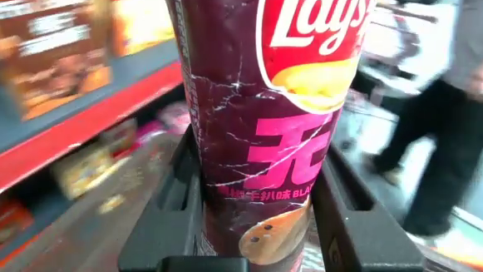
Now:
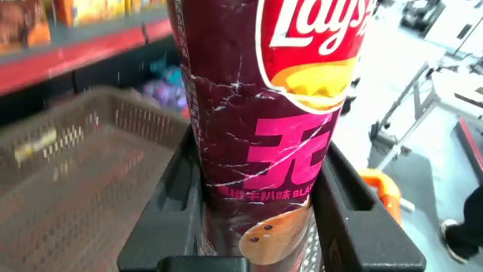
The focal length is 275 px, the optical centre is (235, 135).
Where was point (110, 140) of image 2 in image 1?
hidden
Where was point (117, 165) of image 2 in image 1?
hidden
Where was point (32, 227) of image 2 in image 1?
out of view
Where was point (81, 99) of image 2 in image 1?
[145, 153]
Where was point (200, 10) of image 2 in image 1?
on the gripper
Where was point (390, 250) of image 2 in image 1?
on the gripper
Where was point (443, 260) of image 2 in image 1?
out of view
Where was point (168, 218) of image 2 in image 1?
on the gripper
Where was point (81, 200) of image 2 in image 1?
out of view
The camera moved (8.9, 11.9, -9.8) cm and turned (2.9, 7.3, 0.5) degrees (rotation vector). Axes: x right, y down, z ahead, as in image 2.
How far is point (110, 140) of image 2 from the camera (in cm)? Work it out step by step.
Same point in image 1: hidden, so can't triangulate
Estimated depth ~ 56.4 cm
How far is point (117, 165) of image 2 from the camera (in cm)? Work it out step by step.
Same point in image 1: hidden, so can't triangulate
Estimated depth ~ 52.6 cm
